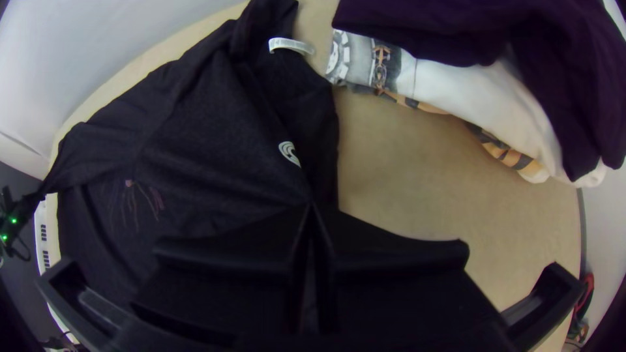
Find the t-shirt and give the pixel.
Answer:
(202, 143)

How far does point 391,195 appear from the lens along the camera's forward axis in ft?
0.556

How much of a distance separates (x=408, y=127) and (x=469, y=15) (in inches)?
4.64

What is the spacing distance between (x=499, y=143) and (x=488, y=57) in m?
0.067

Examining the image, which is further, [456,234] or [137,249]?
[137,249]

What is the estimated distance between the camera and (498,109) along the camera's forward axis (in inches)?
4.32

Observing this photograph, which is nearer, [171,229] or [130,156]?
[171,229]

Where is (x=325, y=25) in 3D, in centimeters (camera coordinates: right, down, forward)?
(1.4, -14.9, 23.9)

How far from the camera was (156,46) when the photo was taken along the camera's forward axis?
1.003 ft

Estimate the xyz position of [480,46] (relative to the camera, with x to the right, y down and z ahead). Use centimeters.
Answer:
(10.4, -6.4, 10.0)

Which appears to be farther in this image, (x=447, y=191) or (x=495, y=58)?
(x=447, y=191)

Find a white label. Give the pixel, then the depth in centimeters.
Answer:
[291,45], 21.2 centimeters

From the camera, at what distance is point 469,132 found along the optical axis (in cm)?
17.2

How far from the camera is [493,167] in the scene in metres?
0.157

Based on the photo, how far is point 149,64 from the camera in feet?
0.950

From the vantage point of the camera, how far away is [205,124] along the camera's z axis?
185mm

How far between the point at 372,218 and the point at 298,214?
0.105 m

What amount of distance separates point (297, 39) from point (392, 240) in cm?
24.4

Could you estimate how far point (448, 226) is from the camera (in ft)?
0.500
